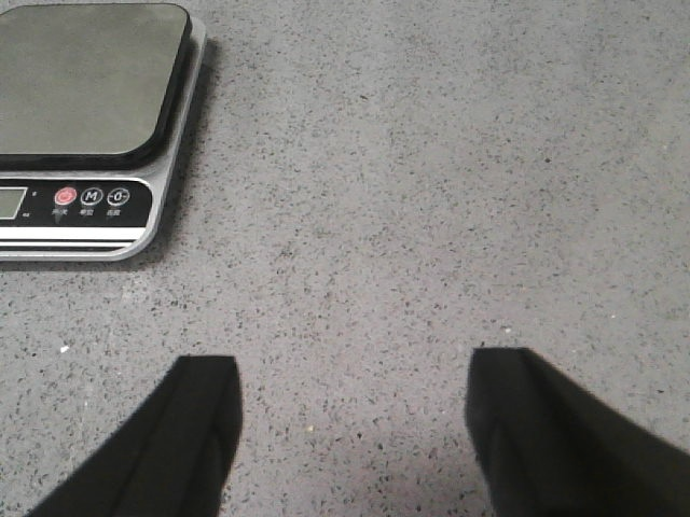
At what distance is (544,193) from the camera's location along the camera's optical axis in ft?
1.03

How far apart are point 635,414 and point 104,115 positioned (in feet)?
1.04

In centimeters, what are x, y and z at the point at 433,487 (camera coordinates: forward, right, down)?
(22.7, 3.9, 10.3)

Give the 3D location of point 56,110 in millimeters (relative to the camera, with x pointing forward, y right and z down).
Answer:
(311, -166, -79)

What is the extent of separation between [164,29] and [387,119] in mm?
157

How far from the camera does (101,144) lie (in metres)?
0.29

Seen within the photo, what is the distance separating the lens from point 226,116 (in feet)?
1.17

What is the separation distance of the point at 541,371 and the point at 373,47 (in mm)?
340

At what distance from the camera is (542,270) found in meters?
0.28

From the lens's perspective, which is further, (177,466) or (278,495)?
(278,495)

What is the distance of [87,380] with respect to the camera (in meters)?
0.26

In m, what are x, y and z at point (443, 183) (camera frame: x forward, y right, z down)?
(0.320, 0.062, -0.038)

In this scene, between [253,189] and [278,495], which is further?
[253,189]

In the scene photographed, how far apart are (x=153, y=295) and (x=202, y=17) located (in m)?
0.25

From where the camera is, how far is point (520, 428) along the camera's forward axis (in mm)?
87

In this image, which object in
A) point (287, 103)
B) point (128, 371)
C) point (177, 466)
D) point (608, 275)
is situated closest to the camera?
point (177, 466)

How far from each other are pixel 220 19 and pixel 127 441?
0.40m

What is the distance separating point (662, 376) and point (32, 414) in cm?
29.4

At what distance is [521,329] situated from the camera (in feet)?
0.87

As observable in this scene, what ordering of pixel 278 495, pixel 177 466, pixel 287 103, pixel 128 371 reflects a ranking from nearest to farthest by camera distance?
1. pixel 177 466
2. pixel 278 495
3. pixel 128 371
4. pixel 287 103

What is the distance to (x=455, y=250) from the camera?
29.4 centimetres

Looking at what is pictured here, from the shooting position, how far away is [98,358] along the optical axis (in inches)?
10.38
